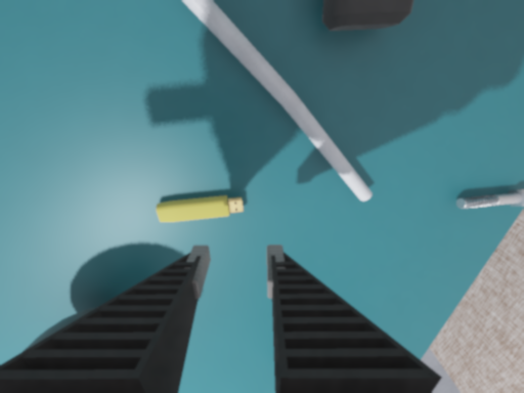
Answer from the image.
The horizontal offset in the image from the tool tip to the plug at x=199, y=208 is 2.0 cm to the left.
Centering the tool tip on the bolt calls for a sideways translation of 14.8 cm to the right.
Counting only the direction the gripper points, the plug at x=199, y=208 is ahead of the jaw tips by 2.0 cm.
The end effector reaches point x=203, y=184 with its fingertips after moving 1.8 cm to the left, 1.9 cm up and 2.6 cm forward.
